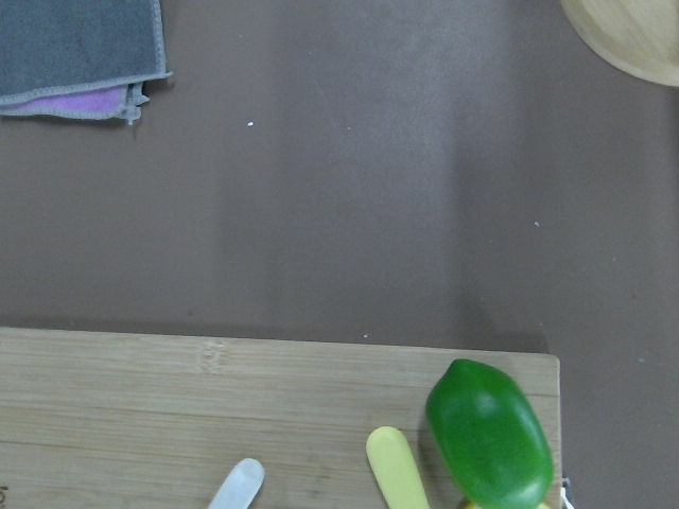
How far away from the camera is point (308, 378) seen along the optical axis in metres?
0.267

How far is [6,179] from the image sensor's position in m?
0.321

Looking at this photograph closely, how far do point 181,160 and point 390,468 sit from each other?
0.715ft

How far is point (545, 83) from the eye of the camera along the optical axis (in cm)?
29.2

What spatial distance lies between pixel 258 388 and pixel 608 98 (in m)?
0.262

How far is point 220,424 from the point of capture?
0.269 m

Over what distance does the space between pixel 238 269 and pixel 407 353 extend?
0.369 ft

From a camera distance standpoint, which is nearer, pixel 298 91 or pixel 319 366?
pixel 319 366

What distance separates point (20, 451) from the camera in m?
0.279

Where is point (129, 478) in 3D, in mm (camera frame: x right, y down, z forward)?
(-116, 125, 270)

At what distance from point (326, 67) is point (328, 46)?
0.014m

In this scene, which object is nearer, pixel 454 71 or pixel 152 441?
pixel 152 441

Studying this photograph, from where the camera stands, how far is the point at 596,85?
0.946 ft

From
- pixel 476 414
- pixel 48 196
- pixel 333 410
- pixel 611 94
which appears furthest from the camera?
pixel 48 196

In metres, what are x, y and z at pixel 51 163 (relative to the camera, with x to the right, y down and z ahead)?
(-0.188, -0.058, 0.319)

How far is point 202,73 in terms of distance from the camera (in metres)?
0.316

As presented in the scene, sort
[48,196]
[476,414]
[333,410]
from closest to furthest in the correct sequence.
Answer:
1. [476,414]
2. [333,410]
3. [48,196]

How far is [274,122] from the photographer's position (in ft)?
1.005

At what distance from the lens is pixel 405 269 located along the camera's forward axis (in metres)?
0.286

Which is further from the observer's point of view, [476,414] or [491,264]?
[491,264]

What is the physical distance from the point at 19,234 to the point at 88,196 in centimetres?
5.1

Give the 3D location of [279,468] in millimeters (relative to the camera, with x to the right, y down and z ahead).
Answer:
(-33, 115, 262)

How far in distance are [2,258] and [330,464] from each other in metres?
0.244
